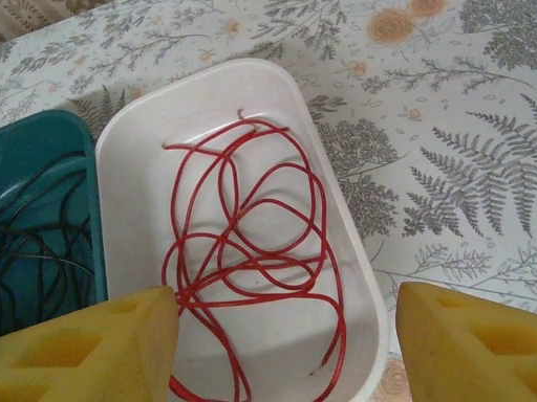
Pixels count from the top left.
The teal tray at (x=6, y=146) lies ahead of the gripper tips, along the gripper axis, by 24.6 cm.
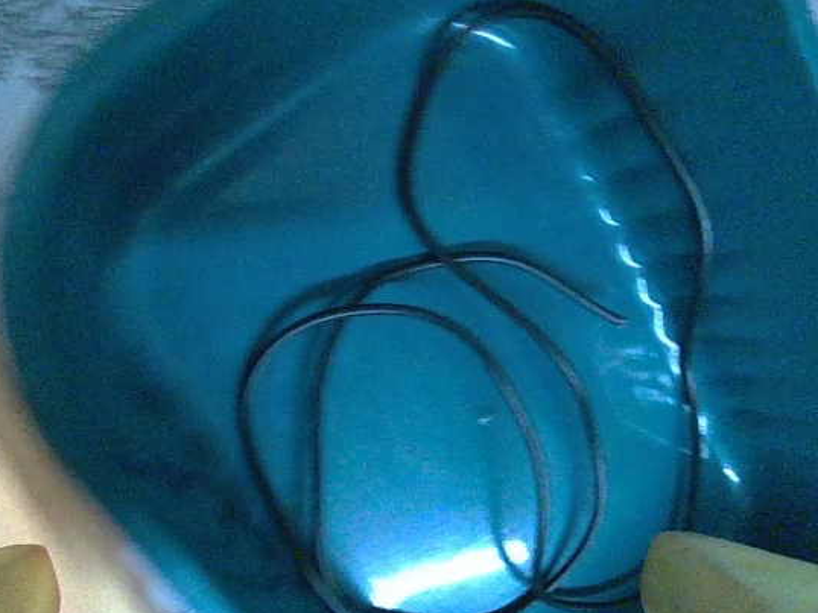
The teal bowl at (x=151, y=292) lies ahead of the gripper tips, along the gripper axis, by 7.2 cm.
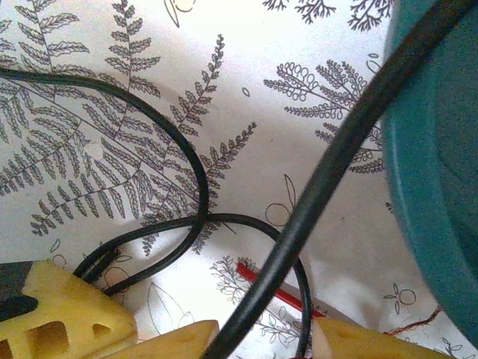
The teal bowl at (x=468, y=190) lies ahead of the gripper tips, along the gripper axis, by 2.2 cm.
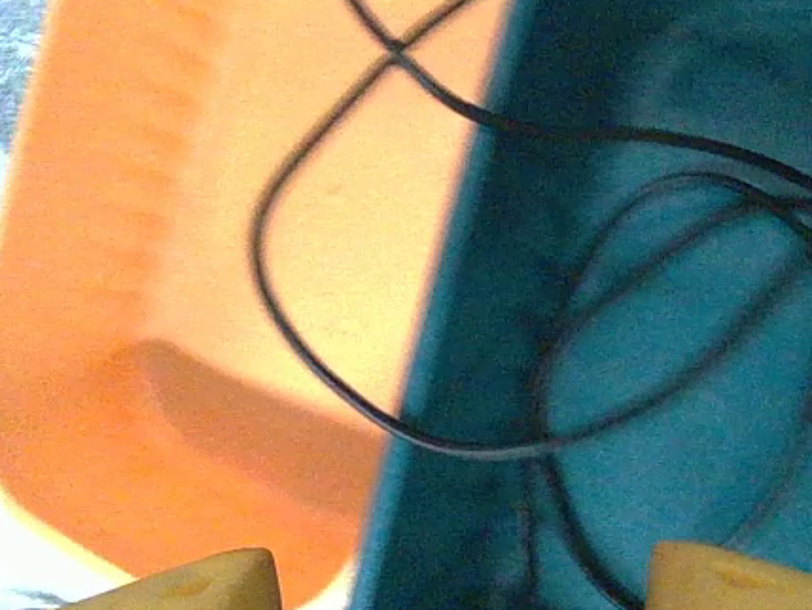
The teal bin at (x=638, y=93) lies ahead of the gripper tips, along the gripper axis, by 14.2 cm.
